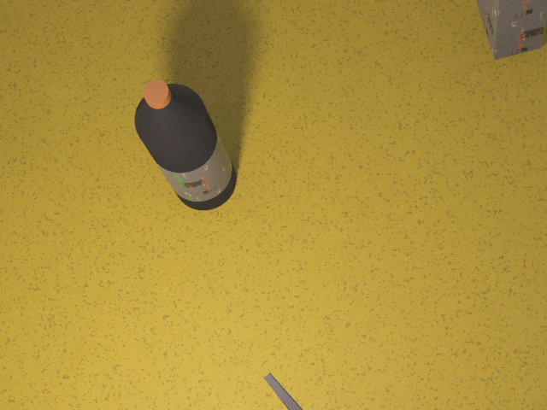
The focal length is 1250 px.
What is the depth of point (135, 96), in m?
1.78
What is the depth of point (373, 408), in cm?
160.1
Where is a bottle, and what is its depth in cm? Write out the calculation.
Location: (185, 144)
Endpoints: (155, 162), (213, 125)
Apparent size = √((213 − 155)² + (162 − 125)²) = 69 px
Physical size ≈ 8.6 cm
Depth = focal length × physical size / apparent size = 1250 × 8.6 / 69 = 155.8 cm
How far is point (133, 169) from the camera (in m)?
1.75
